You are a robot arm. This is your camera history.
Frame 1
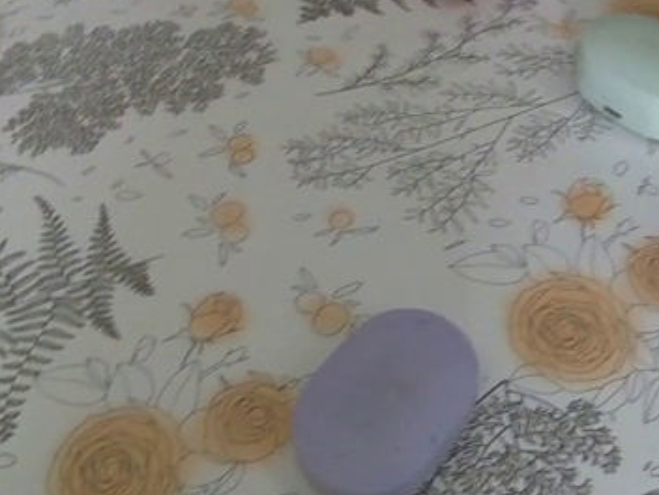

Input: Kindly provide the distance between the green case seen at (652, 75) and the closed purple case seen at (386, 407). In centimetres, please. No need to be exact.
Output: 17
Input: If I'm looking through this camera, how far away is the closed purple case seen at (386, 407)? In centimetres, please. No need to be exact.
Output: 20
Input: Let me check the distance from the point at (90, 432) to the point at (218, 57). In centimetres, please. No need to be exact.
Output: 18
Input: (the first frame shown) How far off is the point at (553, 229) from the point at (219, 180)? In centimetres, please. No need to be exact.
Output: 13
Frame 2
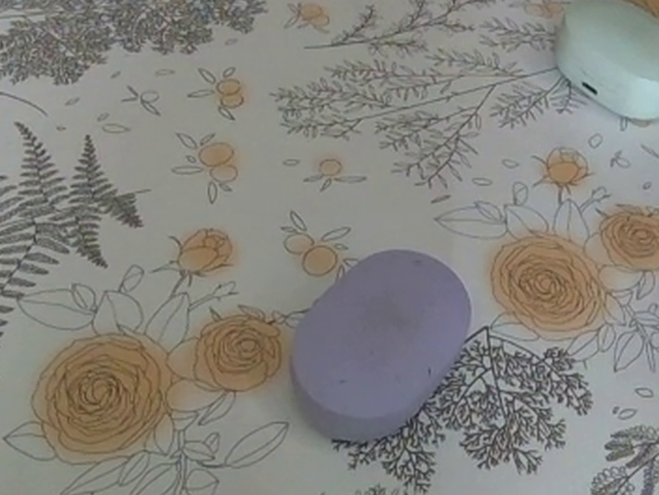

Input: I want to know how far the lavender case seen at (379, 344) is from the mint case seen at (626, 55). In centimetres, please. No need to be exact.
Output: 17
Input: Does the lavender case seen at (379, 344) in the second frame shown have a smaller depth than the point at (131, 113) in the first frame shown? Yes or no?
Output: Yes.
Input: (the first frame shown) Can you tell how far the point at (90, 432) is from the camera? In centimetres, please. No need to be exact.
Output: 23
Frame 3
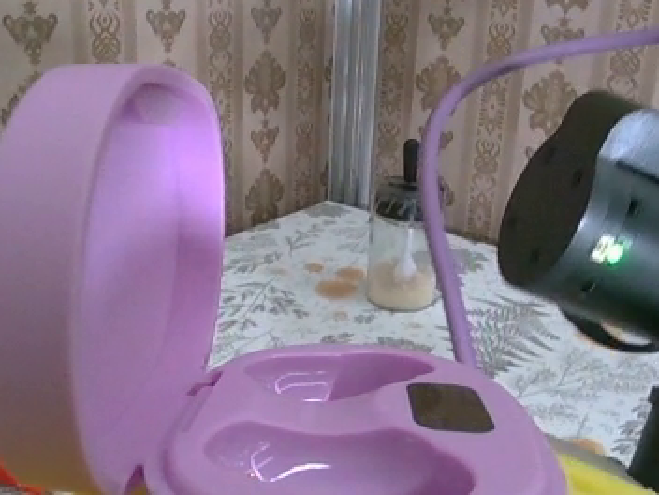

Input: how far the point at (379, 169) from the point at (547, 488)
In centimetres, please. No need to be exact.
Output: 91
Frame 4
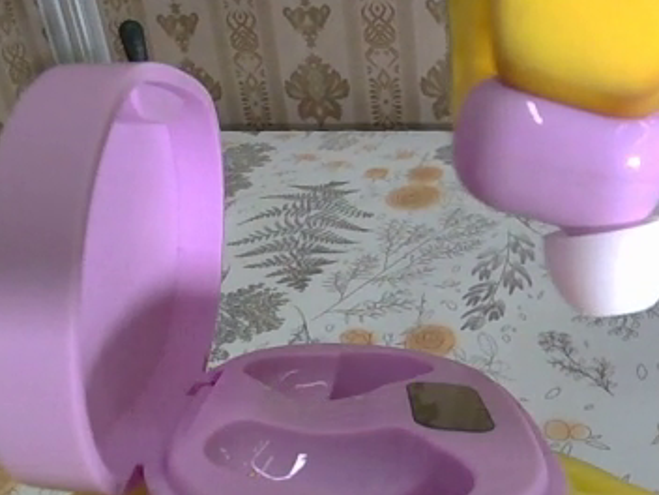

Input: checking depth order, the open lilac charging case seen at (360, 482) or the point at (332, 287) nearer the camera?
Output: open lilac charging case seen at (360, 482)
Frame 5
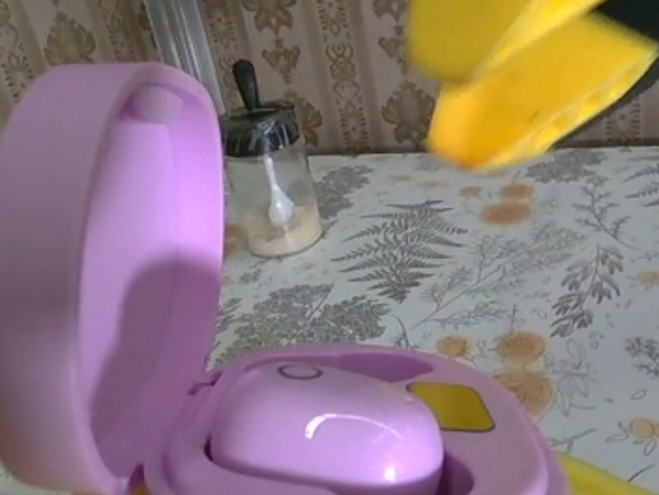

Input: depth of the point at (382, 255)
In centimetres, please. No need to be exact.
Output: 55
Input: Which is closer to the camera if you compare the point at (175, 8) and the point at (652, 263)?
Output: point at (652, 263)
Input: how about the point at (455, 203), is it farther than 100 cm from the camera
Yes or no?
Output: No.
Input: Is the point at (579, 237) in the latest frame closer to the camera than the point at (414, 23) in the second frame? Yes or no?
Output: No.
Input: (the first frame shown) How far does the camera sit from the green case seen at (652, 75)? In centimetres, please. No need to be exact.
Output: 27
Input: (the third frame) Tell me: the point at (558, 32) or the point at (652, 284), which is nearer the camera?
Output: point at (652, 284)
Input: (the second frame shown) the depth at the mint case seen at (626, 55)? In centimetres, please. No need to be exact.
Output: 28
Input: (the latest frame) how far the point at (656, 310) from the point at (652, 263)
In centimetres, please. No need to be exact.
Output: 5
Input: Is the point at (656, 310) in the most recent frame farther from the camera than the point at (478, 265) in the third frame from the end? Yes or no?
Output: No.
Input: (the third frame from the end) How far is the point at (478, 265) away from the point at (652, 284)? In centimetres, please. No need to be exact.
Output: 55
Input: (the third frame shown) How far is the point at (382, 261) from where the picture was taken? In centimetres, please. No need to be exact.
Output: 66
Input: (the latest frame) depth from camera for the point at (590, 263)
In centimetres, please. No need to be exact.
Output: 48
